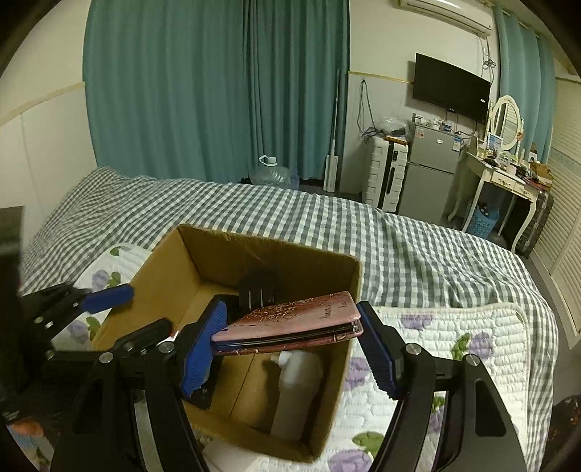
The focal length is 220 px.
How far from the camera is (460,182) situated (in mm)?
1507

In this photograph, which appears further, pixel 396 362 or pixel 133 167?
pixel 133 167

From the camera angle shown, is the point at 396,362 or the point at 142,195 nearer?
the point at 396,362

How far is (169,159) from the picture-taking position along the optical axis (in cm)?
118.1

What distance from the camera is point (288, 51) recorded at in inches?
57.98

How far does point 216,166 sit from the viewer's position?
1.640 m

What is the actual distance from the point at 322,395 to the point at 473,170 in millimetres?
1969

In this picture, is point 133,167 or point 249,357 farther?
point 133,167

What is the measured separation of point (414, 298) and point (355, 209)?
0.220 metres

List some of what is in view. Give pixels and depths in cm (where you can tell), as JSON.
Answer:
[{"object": "patterned case", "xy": [290, 321], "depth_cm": 9.7}, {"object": "open cardboard box", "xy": [337, 391], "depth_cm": 13.0}, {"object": "black plug adapter", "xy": [258, 286], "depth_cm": 24.0}, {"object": "white plug", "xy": [298, 389], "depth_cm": 18.5}, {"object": "water jug", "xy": [270, 172]}]

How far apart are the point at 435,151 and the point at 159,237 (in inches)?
67.52

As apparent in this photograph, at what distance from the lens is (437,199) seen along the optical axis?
147.5 cm

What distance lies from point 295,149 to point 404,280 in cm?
199.9

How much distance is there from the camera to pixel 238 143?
186.6cm

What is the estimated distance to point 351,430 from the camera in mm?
168

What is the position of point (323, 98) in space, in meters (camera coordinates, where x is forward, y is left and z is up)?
(1.690, -0.302, 1.296)

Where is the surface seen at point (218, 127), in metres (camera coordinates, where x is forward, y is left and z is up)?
(1.527, 0.558, 0.911)

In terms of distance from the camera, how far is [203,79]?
3.816ft
